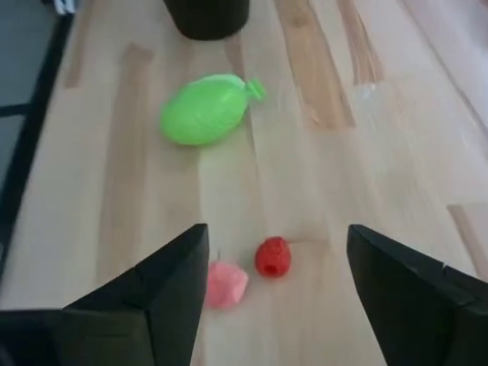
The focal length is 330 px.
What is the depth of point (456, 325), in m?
0.061
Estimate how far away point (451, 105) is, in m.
0.284
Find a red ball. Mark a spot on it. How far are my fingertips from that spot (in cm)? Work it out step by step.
Where the fingertips would meet: pixel (286, 238), depth ≈ 10.9 cm
Red ball: pixel (273, 252), depth ≈ 20.8 cm
Forward = object depth − fingertip depth = 20.8 − 10.9 = 9.9 cm
Right of the fingertips ≈ 0.2 cm
Down from the fingertips ≈ 2.6 cm
Total distance = √(forward² + right² + down²) = √(9.9² + 0.2² + 2.6²) = 10.2 cm
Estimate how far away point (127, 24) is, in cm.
37.1
